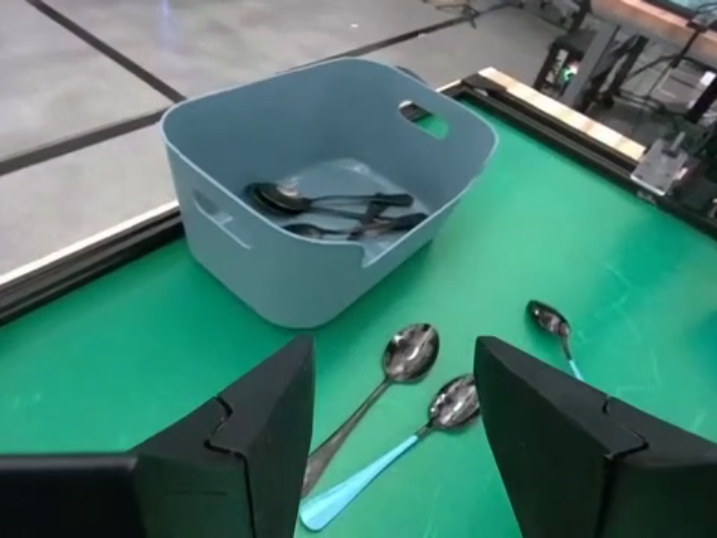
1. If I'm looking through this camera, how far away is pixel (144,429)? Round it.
about 30 cm
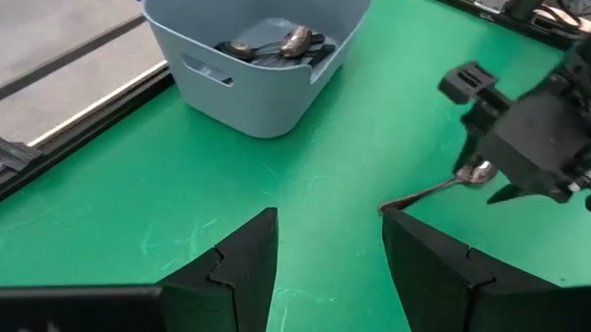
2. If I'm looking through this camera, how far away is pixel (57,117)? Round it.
about 137 cm
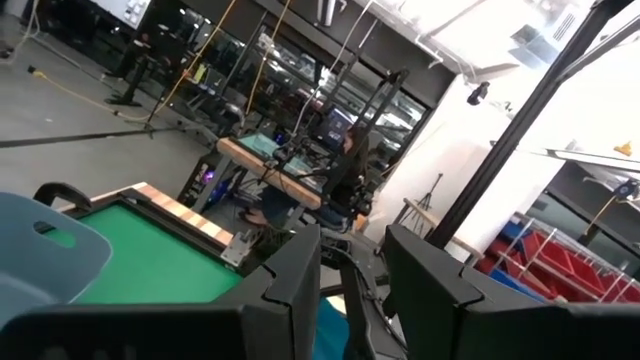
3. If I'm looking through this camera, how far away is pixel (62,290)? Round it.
about 46 cm
